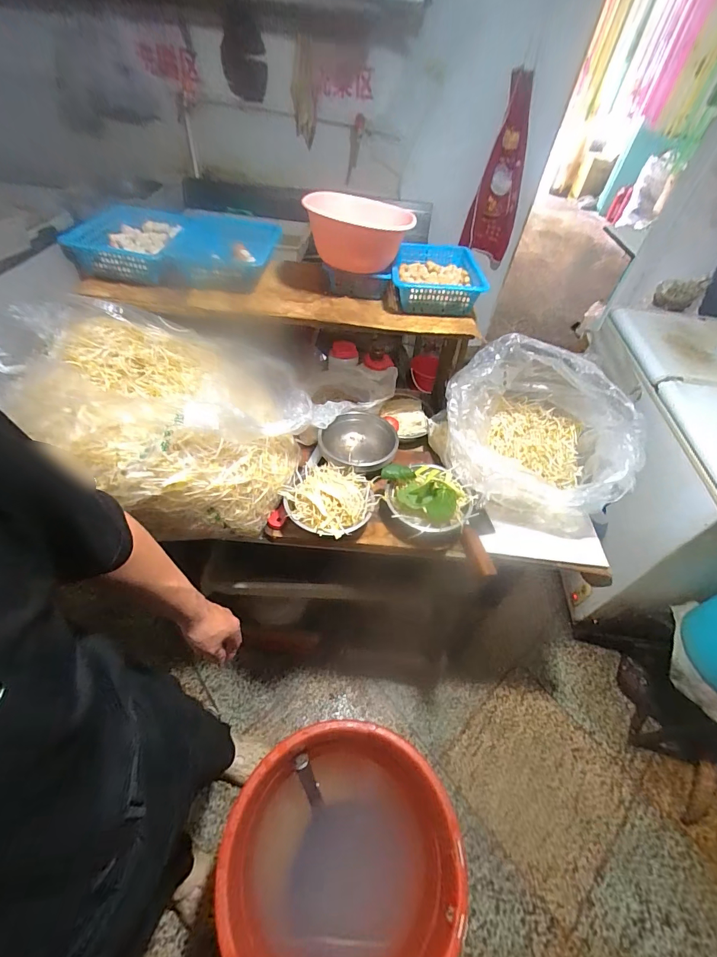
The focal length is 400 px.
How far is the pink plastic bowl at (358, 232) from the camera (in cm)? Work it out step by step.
Edge pixels: (301, 199), (415, 224)
Physical size: about 25.7 cm
Apparent size = sqrt((415 - 301)^2 + (224 - 199)^2) = 117 px
Depth = focal length * physical size / apparent size = 400 * 25.7 / 117 = 87.9 cm
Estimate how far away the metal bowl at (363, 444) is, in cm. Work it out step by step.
Edge pixels: (317, 443), (398, 443)
Physical size: about 19.6 cm
Apparent size = 398 - 317 = 81 px
Depth = focal length * physical size / apparent size = 400 * 19.6 / 81 = 96.8 cm
